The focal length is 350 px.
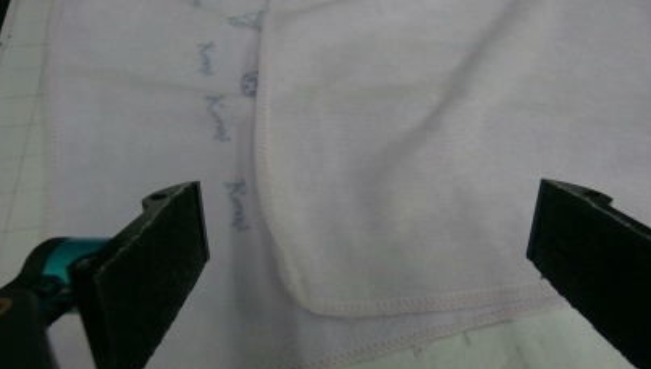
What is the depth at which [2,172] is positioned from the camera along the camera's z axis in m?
0.167

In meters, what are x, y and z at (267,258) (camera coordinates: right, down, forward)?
(-0.026, 0.033, 0.158)

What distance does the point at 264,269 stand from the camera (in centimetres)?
15.6

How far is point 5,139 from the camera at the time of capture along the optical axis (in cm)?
17.5

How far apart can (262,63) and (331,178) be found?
85 mm

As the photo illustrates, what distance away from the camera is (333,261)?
0.160 metres

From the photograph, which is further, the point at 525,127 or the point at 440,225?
the point at 525,127

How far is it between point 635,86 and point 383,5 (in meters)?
0.178

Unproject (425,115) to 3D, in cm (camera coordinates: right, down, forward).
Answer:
(5.8, -4.0, 20.3)

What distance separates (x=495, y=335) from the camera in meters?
0.151

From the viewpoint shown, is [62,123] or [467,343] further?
[62,123]

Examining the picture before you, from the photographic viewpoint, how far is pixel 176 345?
0.139 meters

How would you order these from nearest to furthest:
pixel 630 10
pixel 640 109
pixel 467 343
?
pixel 467 343
pixel 640 109
pixel 630 10

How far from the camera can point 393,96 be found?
0.680ft

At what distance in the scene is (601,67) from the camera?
236mm

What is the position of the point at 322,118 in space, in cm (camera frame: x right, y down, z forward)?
(-0.2, -3.6, 19.4)

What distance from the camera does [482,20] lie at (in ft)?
0.816

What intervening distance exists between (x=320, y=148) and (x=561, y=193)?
0.395 feet

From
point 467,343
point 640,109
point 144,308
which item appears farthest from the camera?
point 640,109

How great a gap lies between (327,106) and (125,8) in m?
0.146

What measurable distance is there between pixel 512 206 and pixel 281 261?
0.398 feet

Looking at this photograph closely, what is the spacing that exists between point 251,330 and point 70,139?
0.430ft
